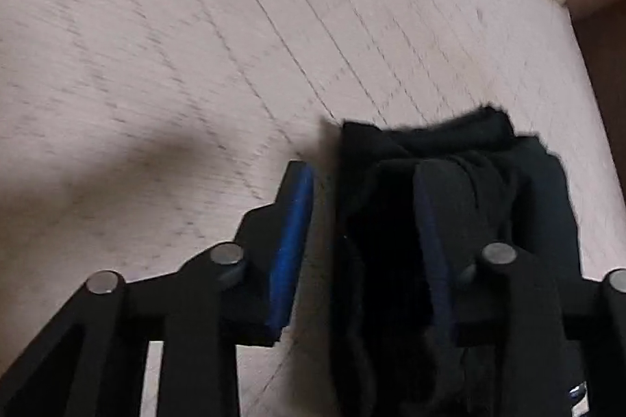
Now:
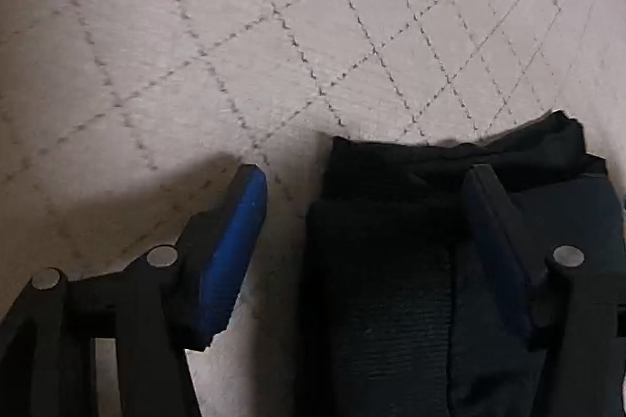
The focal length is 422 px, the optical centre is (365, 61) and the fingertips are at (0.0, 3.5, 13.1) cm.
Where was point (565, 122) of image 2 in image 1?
[492, 113]
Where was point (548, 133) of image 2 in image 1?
[479, 121]
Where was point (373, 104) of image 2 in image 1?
[351, 102]
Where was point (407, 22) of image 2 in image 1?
[368, 43]
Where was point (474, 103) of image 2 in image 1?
[421, 99]
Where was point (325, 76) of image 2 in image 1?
[318, 83]
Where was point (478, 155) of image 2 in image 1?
[430, 137]
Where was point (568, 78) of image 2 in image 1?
[496, 79]
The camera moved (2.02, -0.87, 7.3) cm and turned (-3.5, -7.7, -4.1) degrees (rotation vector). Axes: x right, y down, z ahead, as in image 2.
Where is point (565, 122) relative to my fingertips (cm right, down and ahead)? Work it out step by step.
In image 1: (492, 113)
Lens distortion: too large to triangulate
Depth by eye: about 24.2 cm
Right of the camera: about 12.6 cm
Down from the camera: about 3.9 cm
Offset = (right, down, depth) - fingertips = (12.6, 3.9, 24.2) - (0.0, 3.5, 13.1) = (12.6, 0.4, 11.1) cm
Between the fingers? no
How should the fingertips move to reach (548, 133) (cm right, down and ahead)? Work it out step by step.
In image 1: (479, 121)
Lens distortion: too large to triangulate
Depth by eye: about 22.4 cm
Right of the camera: about 10.6 cm
Down from the camera: about 4.1 cm
Offset = (right, down, depth) - fingertips = (10.6, 4.1, 22.4) - (0.0, 3.5, 13.1) = (10.6, 0.6, 9.3) cm
Between the fingers? no
